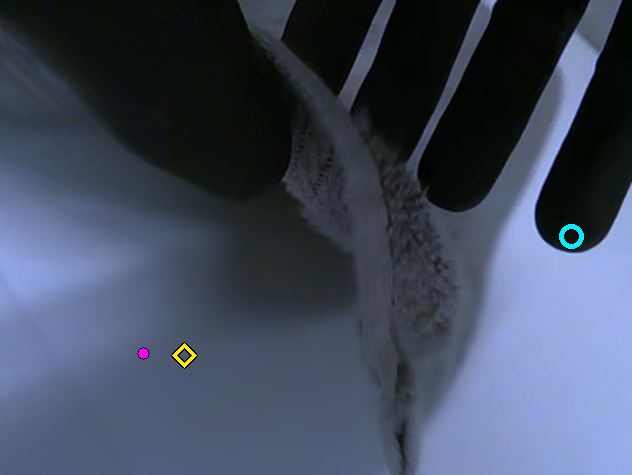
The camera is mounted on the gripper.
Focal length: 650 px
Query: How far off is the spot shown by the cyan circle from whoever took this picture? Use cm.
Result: 12.2
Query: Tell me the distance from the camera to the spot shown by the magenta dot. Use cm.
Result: 16.7
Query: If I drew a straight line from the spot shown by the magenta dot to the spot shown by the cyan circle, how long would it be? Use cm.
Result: 10.7
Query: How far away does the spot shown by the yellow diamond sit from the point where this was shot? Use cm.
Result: 17.2
